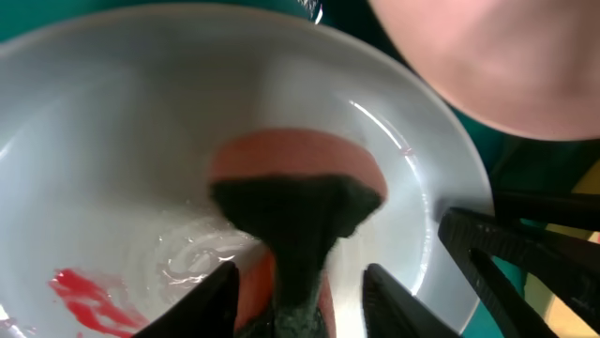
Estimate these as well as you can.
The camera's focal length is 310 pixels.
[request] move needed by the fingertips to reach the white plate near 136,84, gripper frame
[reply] 4.5 cm left, then 5.6 cm up, then 1.6 cm forward.
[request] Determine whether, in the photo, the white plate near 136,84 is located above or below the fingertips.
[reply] Above.
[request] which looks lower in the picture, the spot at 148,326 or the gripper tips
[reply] The spot at 148,326.
